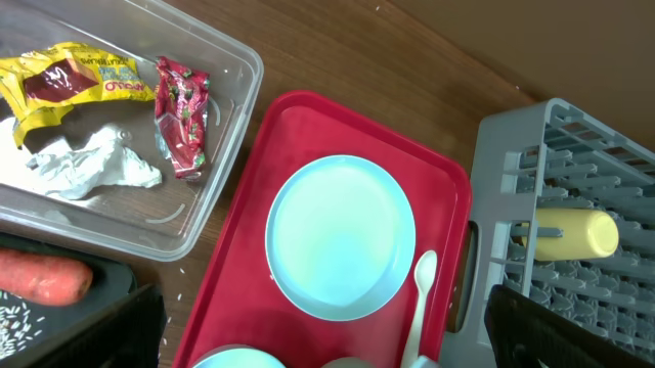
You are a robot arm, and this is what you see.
Operator: Give me the depth of the point at <197, 83>. I need it in centimeters.
Robot: The point at <197, 83> has a depth from the camera of 32.4 centimetres.
Operator: Depth-wise, which is further back, the point at <618, 64> or the point at <258, 247>?
Robot: Ranking the point at <618, 64> and the point at <258, 247> by depth, the farther comes out as the point at <618, 64>.
Operator: Which lies at a shorter distance from the camera: the point at <474, 158> or the point at <517, 182>?
Robot: Between the point at <474, 158> and the point at <517, 182>, the lens is nearest to the point at <517, 182>.
Operator: Camera distance of the point at <406, 191>, in centimeters?
Robot: In this image, the depth of the point at <406, 191> is roughly 43.7 centimetres.
Operator: Could you tell me how far apart the point at <197, 83> and the point at <406, 191> really are, in centimeters?
Robot: Straight-line distance, the point at <197, 83> to the point at <406, 191>: 28.0 centimetres.
Operator: How far from the camera would you say the point at <467, 263> is, in centimeters?
Robot: The camera sees the point at <467, 263> at a depth of 43.8 centimetres.
Operator: What is the true 3D distance from the point at <517, 182> to the point at <474, 158>, in centimeters?
Robot: The 3D distance between the point at <517, 182> and the point at <474, 158> comes to 8.2 centimetres.
Operator: Next, the distance between the point at <618, 64> and the point at <258, 247>. I need it in centimeters.
Robot: In the real scene, the point at <618, 64> and the point at <258, 247> are separated by 52.9 centimetres, point to point.
